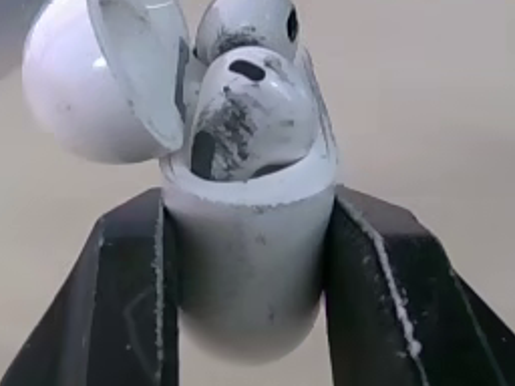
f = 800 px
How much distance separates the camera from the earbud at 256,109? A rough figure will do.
~8 cm.
